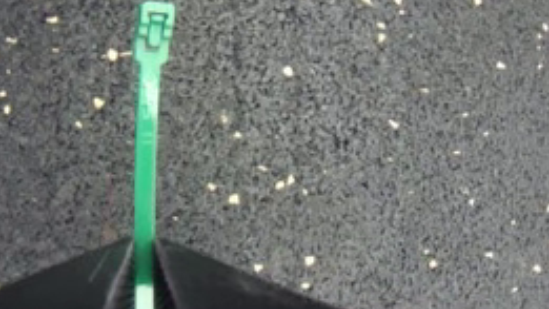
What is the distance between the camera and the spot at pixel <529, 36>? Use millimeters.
about 238 millimeters
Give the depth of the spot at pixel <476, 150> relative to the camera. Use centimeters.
about 22.5 centimeters
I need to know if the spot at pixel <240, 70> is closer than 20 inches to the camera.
yes
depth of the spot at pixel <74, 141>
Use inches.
about 7.4 inches
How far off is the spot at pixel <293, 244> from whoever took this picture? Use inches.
about 8.0 inches
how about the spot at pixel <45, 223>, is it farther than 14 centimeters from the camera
yes
